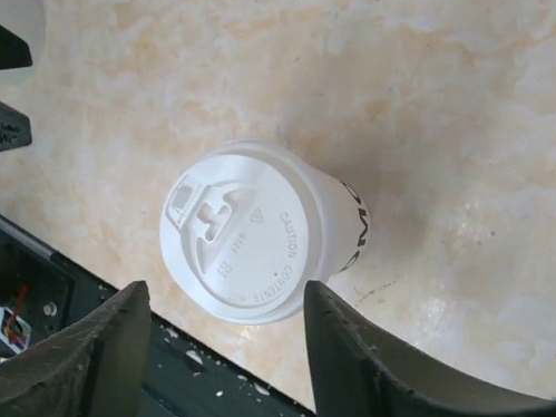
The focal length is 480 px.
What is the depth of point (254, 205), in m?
0.220
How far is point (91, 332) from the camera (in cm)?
9.8
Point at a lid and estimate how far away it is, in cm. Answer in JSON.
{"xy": [234, 224], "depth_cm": 22.6}
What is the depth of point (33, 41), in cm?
50.7
